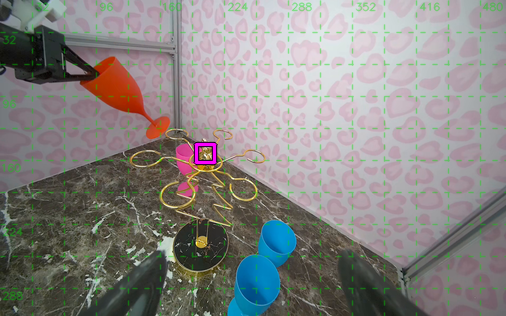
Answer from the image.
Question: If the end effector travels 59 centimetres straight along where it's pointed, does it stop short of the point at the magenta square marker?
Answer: no

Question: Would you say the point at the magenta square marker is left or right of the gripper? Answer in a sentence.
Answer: To bring the tool in line with the point at the magenta square marker, nudge it left.

